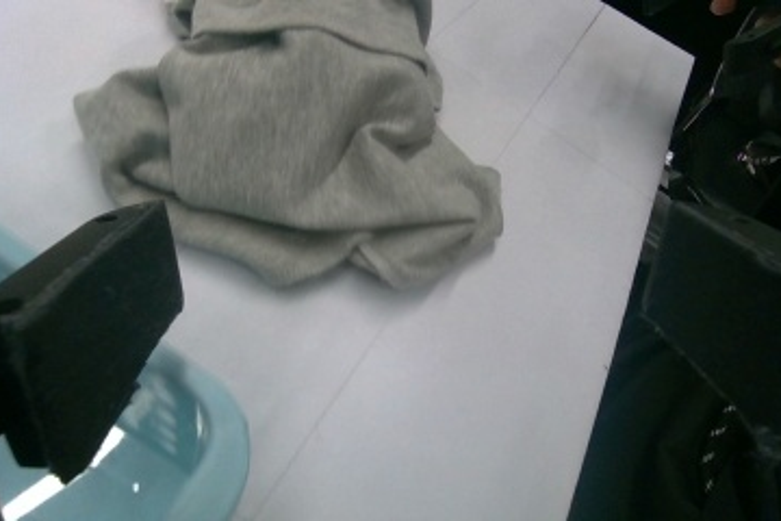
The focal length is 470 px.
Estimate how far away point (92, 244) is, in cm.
6.7
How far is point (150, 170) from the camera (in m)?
0.200
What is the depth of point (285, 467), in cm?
17.4
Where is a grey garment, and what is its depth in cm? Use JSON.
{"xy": [274, 131], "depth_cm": 19.4}
